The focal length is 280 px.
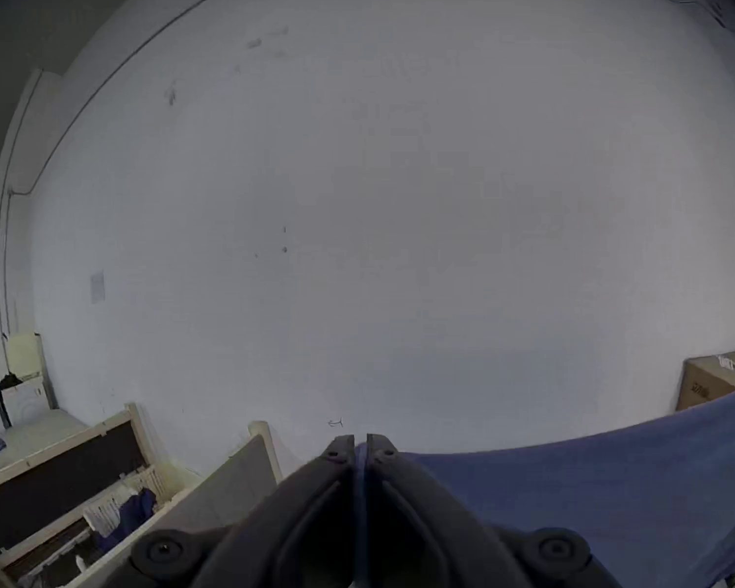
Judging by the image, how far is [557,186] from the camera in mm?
614

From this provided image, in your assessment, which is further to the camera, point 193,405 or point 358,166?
point 193,405

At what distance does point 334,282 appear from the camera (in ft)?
2.506

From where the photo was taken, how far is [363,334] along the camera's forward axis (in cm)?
75.7

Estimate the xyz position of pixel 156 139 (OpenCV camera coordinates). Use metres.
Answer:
(-0.899, -0.708, 0.871)

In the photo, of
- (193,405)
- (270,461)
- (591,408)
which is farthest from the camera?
(193,405)

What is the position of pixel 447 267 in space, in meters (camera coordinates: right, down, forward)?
(0.206, -0.072, 0.699)

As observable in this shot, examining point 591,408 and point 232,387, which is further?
point 232,387

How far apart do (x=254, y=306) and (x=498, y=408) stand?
2.598ft

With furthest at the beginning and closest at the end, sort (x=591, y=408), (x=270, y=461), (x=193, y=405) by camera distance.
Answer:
1. (x=193, y=405)
2. (x=270, y=461)
3. (x=591, y=408)

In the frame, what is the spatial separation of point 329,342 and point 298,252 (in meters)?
0.272

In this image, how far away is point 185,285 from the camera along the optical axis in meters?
0.880

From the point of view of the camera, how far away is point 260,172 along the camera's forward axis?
78.4cm

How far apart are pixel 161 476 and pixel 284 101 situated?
177.4cm

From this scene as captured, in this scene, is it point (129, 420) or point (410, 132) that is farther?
point (129, 420)

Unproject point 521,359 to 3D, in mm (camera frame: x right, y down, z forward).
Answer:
(423, 169, 672)

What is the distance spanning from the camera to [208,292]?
858mm

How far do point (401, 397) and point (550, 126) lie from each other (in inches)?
35.53

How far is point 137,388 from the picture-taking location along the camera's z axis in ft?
3.248

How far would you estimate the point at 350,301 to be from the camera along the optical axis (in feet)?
2.487

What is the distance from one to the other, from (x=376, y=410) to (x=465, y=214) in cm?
59.8

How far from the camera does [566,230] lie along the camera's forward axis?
0.620 metres

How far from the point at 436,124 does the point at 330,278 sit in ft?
1.722
